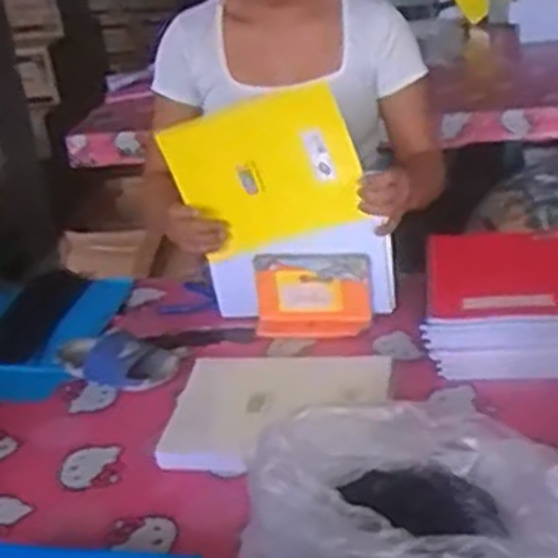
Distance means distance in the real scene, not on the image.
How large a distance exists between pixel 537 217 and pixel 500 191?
142mm

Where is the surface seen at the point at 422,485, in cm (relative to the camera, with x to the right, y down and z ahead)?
(13.2, 18.9, 84.0)

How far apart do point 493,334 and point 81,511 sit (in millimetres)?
546

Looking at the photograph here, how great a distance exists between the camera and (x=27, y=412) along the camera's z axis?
124.9cm

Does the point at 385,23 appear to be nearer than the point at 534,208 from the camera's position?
Yes

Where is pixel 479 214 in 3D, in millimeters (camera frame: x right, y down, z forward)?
(599, -194, 2746)

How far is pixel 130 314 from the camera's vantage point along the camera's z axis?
1490 mm

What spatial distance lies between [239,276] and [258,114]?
25.8 cm

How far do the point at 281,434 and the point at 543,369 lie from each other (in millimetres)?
469

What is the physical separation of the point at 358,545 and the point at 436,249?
2.303ft

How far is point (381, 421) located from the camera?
2.954 feet

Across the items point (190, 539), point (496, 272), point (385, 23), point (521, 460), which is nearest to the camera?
point (521, 460)

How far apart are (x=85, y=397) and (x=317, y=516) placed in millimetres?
578

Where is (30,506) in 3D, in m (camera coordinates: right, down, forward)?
(-0.281, 0.258, 1.058)

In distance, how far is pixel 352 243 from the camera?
1.315 meters

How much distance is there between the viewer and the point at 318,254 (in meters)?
1.354

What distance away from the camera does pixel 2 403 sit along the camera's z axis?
50.09 inches

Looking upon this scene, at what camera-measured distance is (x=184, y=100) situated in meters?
1.623

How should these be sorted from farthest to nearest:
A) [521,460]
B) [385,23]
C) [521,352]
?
[385,23]
[521,352]
[521,460]

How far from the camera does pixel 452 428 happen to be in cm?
91.7

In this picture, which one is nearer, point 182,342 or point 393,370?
point 393,370

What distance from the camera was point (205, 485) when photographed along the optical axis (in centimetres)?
105.2

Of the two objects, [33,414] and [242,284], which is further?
[242,284]
